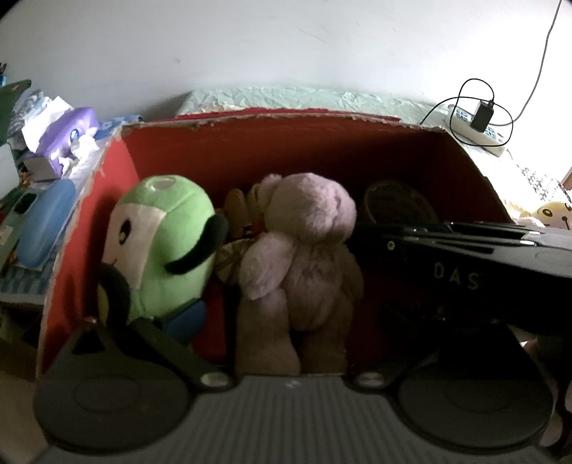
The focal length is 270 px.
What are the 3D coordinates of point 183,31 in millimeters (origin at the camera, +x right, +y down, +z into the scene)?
(-223, -412, 379)

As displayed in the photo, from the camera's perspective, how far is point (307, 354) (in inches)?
6.38

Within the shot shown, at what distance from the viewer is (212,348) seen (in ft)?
0.508

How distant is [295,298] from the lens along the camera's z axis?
154 millimetres

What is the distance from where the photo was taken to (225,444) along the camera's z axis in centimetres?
3.8

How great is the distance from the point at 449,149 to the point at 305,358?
0.713 ft

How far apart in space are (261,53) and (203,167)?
402 millimetres

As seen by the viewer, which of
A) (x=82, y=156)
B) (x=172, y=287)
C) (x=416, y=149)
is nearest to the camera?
(x=172, y=287)

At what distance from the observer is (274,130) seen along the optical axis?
0.639 ft

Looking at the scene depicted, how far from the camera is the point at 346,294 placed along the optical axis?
0.178 meters

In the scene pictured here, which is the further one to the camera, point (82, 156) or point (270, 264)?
point (82, 156)

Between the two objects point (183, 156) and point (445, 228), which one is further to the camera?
point (183, 156)

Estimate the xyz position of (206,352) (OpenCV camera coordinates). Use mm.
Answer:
(-56, 75, 153)

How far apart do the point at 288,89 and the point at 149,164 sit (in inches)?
16.65

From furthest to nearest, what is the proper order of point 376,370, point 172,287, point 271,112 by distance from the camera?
point 271,112 → point 172,287 → point 376,370

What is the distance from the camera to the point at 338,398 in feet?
0.171

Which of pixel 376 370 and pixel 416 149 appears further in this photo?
pixel 416 149

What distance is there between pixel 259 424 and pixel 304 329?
0.121m

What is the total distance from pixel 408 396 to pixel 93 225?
0.576ft

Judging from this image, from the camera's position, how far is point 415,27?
40.1 centimetres

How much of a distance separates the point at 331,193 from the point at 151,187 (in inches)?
4.36

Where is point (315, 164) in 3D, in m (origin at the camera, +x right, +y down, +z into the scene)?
(0.018, -0.064, 0.229)

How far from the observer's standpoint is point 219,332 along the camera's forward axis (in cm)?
16.1
